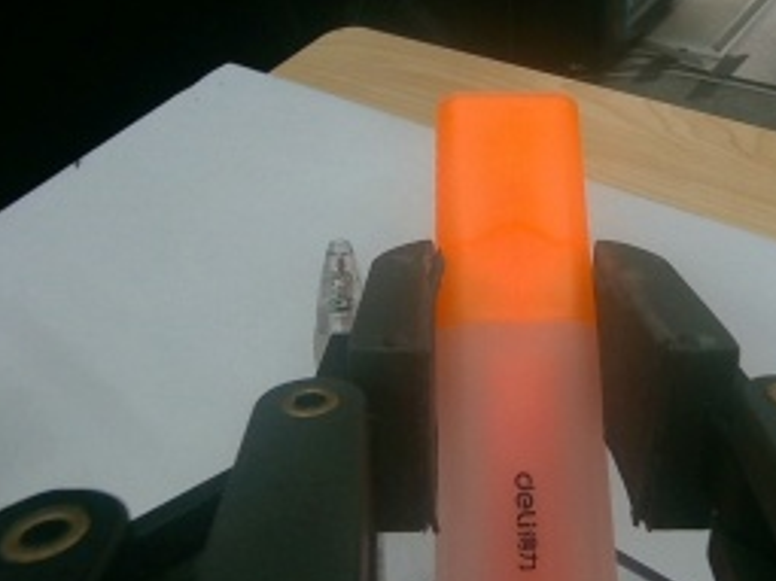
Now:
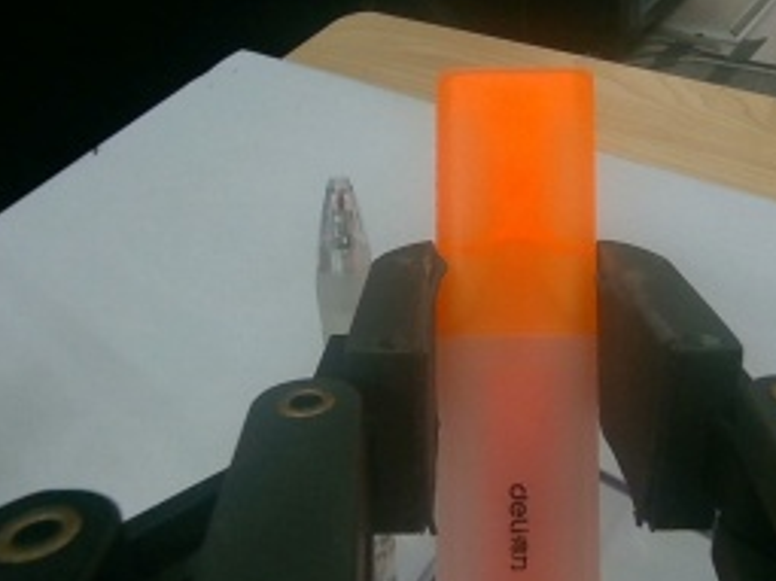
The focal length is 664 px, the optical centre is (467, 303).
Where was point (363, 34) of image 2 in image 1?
[352, 50]
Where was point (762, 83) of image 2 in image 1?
[744, 100]
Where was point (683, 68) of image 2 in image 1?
[667, 83]
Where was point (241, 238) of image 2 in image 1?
[228, 260]
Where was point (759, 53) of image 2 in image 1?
[741, 69]
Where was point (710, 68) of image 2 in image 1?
[694, 83]
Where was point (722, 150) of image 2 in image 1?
[710, 180]
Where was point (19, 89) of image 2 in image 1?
out of view
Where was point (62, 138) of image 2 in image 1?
[42, 145]
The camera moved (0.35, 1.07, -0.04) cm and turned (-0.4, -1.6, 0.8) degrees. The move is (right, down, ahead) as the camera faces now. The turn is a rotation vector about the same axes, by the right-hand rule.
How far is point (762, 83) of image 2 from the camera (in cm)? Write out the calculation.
Same point in image 1: (744, 100)
Lens distortion: small
With the camera's turn undone = (744, 100) rotated by (0.4, 1.6, -0.8) degrees = (764, 88)
Parallax in y = 88 − 83 = 5 px, too small to triangulate
Depth by eye ≈ 150.0 cm
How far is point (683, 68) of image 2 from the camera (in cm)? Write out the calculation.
Same point in image 1: (667, 83)
Lens distortion: small
With the camera's turn undone = (667, 83) rotated by (0.4, 1.6, -0.8) degrees = (685, 73)
Parallax in y = 73 − 68 = 5 px, too small to triangulate
Depth by eye ≈ 159.2 cm
